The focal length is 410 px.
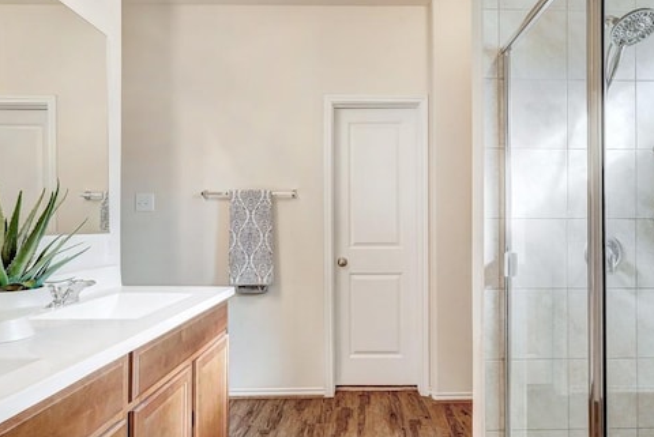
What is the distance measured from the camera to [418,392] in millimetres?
2777

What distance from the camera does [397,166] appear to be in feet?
9.64

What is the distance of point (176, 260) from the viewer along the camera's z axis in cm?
294

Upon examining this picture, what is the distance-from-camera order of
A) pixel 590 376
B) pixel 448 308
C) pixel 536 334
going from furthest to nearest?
pixel 448 308 → pixel 536 334 → pixel 590 376

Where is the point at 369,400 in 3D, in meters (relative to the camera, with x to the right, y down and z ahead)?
(0.29, 1.23, 2.71)

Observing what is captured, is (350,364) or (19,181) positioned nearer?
(19,181)

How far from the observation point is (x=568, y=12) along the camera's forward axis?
133cm

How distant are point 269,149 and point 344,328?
1.36 m

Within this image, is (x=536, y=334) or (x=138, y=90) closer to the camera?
(x=536, y=334)

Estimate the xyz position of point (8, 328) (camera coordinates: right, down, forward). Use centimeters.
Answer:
(-83, 29, 117)

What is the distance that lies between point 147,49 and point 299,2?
3.54 ft

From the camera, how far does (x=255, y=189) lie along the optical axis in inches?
113

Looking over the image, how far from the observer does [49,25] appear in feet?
5.71

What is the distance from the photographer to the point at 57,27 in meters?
1.78

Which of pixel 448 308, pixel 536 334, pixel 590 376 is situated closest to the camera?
pixel 590 376

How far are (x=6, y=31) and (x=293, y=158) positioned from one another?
5.29 feet

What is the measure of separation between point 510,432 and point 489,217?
0.89 meters

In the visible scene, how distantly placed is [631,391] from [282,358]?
2.09m

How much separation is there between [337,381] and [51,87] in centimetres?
233

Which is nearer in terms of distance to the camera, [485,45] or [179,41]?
[485,45]

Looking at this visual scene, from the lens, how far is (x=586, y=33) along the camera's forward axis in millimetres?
1211

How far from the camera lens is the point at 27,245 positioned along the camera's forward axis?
1.27 m

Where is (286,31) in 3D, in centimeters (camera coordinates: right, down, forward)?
(-26, -127, 295)
